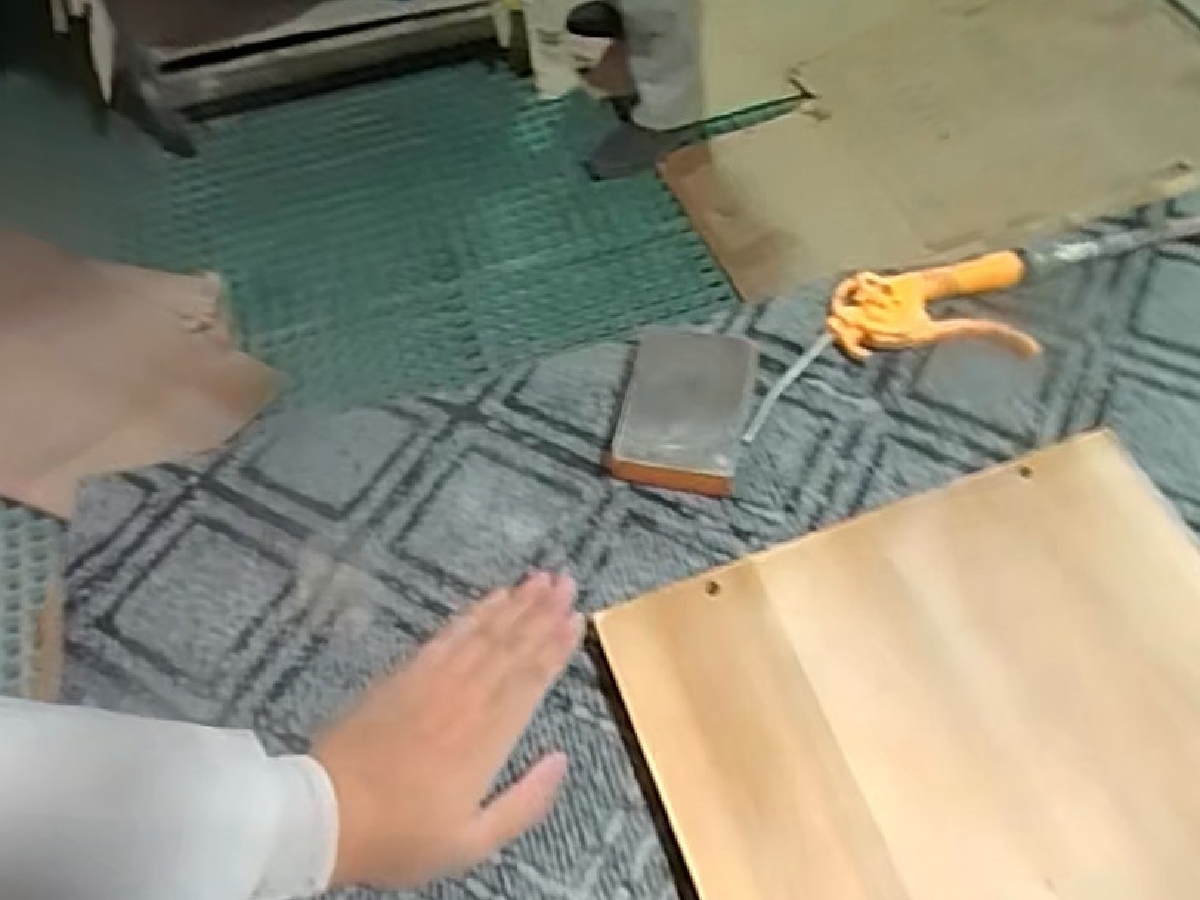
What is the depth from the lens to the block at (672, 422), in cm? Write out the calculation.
Opposite edges: (703, 330), (666, 489)
Actual span parallel to the image plane ≈ 9.7 cm
Span in the image = sqrt((703 - 666)^2 + (489 - 330)^2) = 163 px
Focal length ≈ 880 px
Depth = focal length * actual span / span in the image = 880 * 9.7 / 163 = 52.4 cm
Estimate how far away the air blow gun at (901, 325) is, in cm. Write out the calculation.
Opposite edges: (742, 439), (1040, 346)
Actual span parallel to the image plane ≈ 19.7 cm
Span in the image = sqrt((1040 - 742)^2 + (439 - 346)^2) = 312 px
Depth = focal length * actual span / span in the image = 880 * 19.7 / 312 = 55.6 cm
